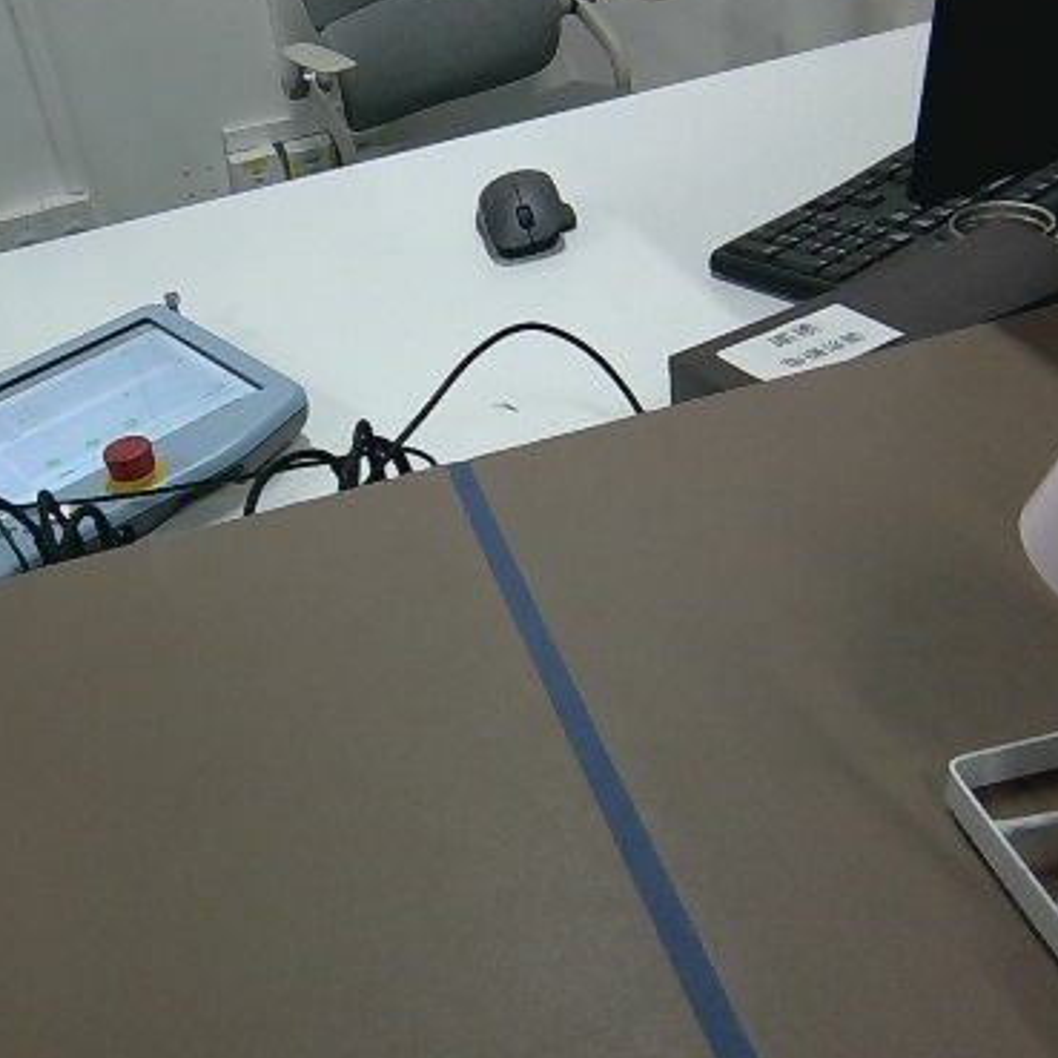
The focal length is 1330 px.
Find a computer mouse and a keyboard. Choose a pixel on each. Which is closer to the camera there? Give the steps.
Computer mouse: at (523, 216), depth ≈ 98.4 cm
Keyboard: at (809, 250), depth ≈ 87.2 cm
Depths: 87.2 < 98.4
Closer: keyboard
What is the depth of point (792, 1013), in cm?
34.4
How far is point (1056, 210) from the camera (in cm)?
86.2
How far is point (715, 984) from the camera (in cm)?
35.4
